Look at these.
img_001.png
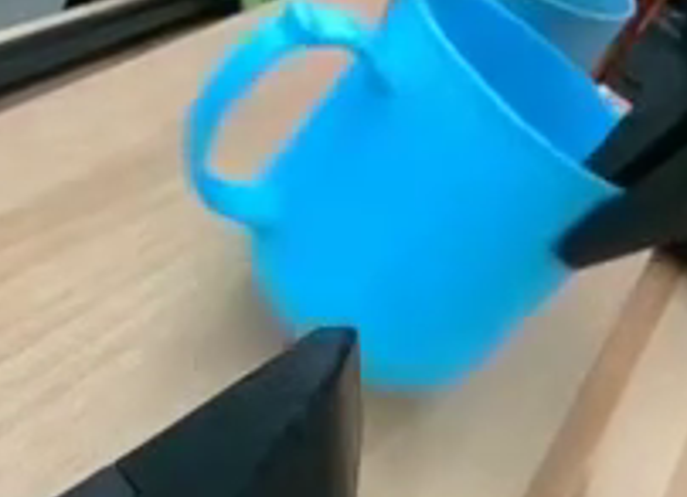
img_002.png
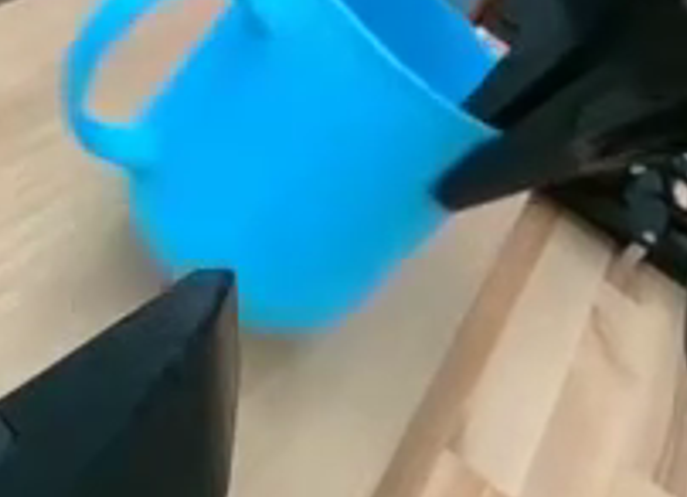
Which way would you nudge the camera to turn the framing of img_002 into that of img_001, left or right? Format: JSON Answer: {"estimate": "left"}
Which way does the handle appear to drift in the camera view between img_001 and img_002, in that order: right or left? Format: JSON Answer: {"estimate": "left"}
